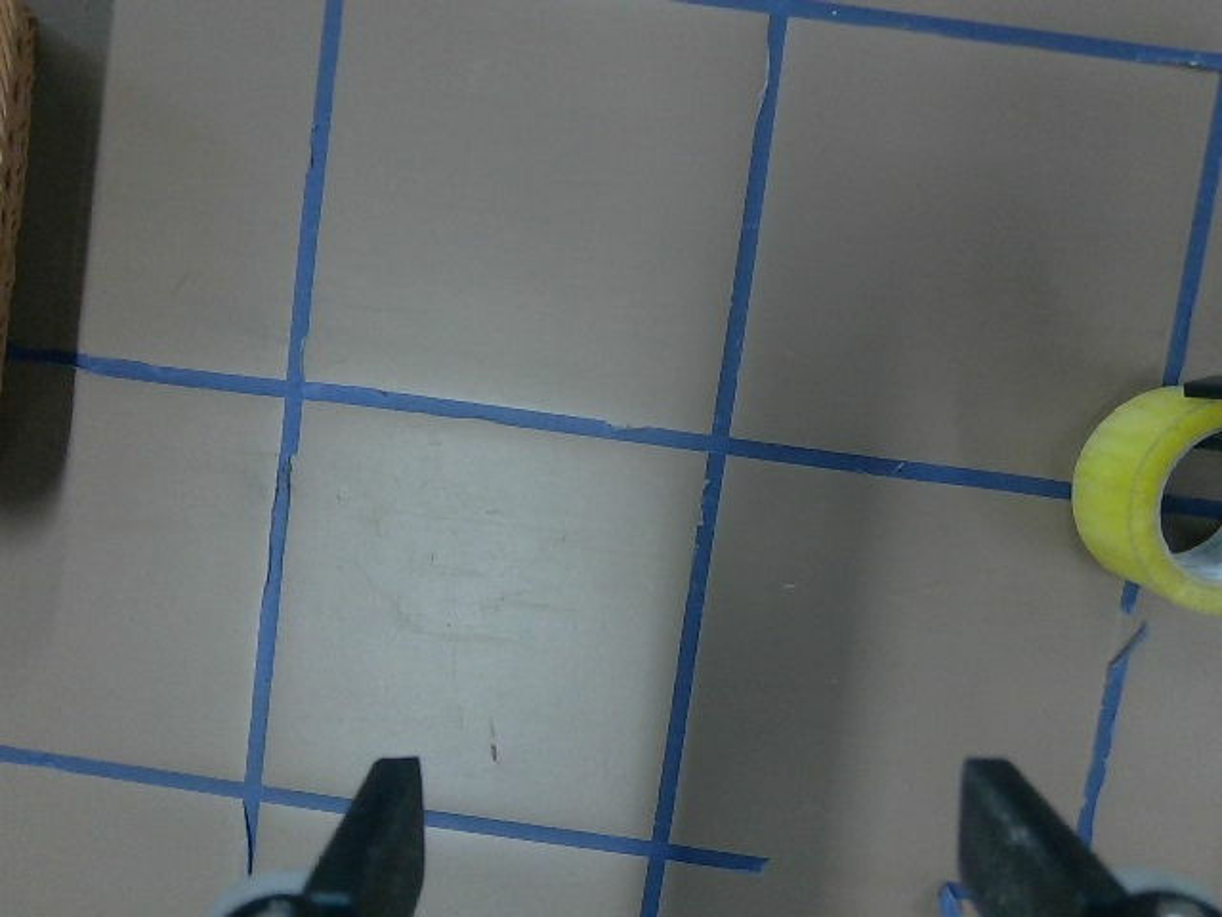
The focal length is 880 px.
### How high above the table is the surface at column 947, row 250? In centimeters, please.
0.0 centimeters

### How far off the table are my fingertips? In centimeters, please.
33.6 centimeters

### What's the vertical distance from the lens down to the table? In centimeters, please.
49.1 centimeters

